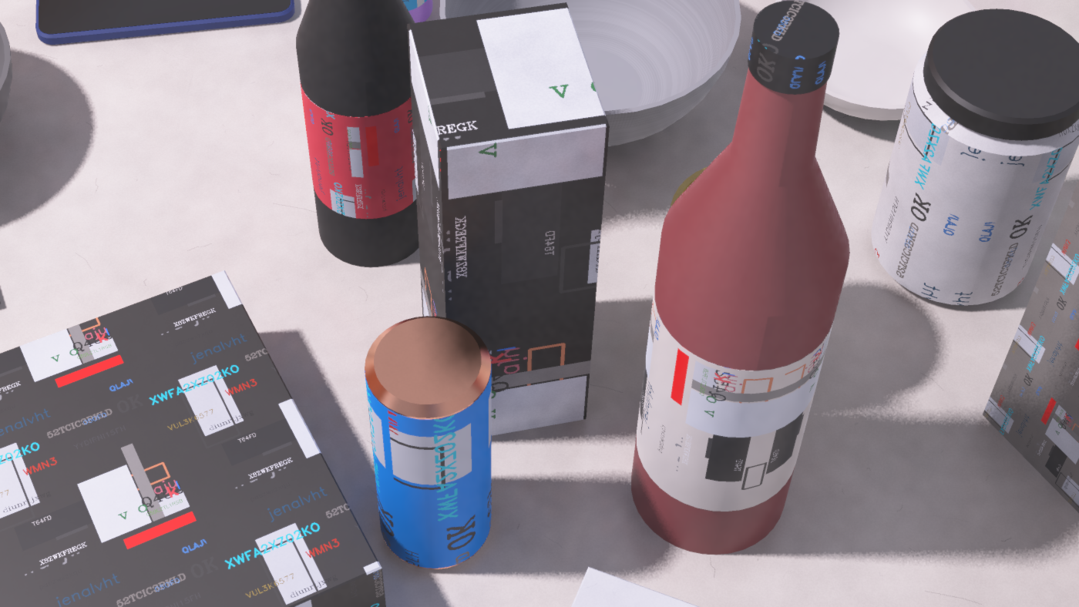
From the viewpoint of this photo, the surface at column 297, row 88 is 98.2 centimetres away.
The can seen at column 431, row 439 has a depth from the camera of 69.6 centimetres.
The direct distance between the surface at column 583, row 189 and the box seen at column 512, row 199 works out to 3.1 centimetres.
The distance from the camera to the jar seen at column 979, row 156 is 80.0 centimetres.
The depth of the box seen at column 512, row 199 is 69.7 centimetres.
